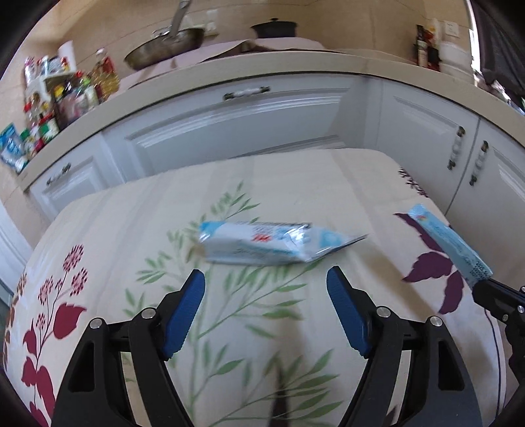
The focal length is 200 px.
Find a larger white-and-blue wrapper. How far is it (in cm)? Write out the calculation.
Pixel: (258, 243)
Opposite edges: (282, 264), (283, 223)
Size in the image = √((283 − 282)² + (264 − 223)²) = 41 px
Physical size ≈ 3.2 cm
Depth = focal length × physical size ÷ size in the image = 200 × 3.2 ÷ 41 = 15.6 cm
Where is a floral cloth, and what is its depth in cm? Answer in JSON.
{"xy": [266, 355], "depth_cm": 11.0}
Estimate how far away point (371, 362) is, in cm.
4.6
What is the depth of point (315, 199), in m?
0.22
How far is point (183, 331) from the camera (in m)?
0.08
